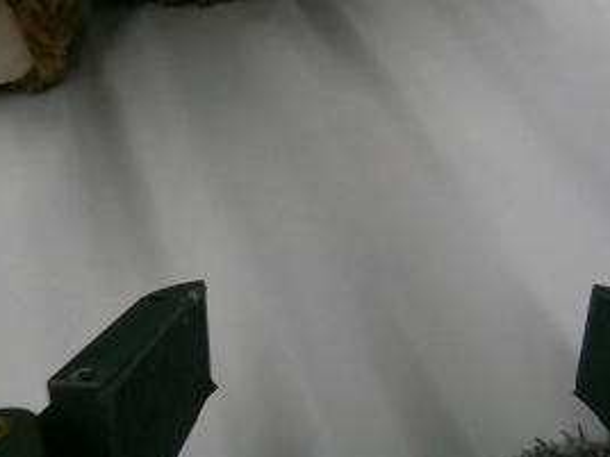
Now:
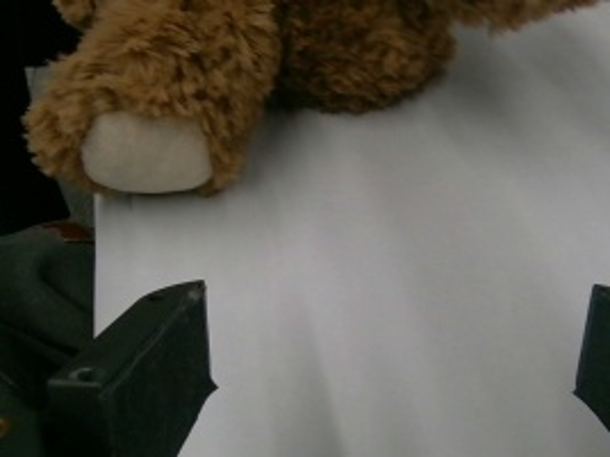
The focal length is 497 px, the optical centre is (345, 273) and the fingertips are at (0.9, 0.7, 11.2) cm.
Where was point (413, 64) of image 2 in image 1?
out of view
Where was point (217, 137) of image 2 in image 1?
[25, 9]
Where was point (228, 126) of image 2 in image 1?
[40, 1]
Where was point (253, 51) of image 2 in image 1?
out of view
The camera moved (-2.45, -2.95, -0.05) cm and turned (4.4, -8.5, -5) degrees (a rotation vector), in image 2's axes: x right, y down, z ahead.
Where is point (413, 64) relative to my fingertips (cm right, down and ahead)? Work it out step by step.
Match in image 1: out of view, so can't triangulate
Depth ≈ 21.7 cm
Right of the camera = (x - centre x) * depth / focal length = (413 - 345) * 21.7 / 497 = 3.0 cm
Down from the camera = (y - centre y) * depth / focal length = (64 - 273) * 21.7 / 497 = -9.1 cm
Offset = (right, down, depth) - fingertips = (3.0, -9.1, 21.7) - (0.9, 0.7, 11.2) = (2.1, -9.8, 10.5) cm
If I closed now, would that point be between the fingertips? no
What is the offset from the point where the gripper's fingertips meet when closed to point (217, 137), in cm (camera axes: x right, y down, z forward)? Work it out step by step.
Match in image 1: (25, 9)
Lens distortion: small
Corrected for the turn = (25, 9) rotated by (-4.4, 8.5, 5) degrees = (149, 53)
Parallax in y = 53 - 137 = -84 px
Pixels from centre = 53 - 273 = -220 px
Depth = (focal length * move down - pixels from centre * move ahead) / parallax = (497 * (-2.95) - (-220) * (-0.05)) / (-84) = (-1466.15 - 11) / (-84) = -1477.15 / (-84) = 17.6 cm
Right of the camera = (x - centre x) * depth / focal length = (217 - 345) * 17.6 / 497 = -4.5 cm
Down from the camera = (y - centre y) * depth / focal length = (137 - 273) * 17.6 / 497 = -4.8 cm
Offset = (right, down, depth) - fingertips = (-4.5, -4.8, 17.6) - (0.9, 0.7, 11.2) = (-5.4, -5.5, 6.4) cm
If I closed now, would that point be between the fingertips? no
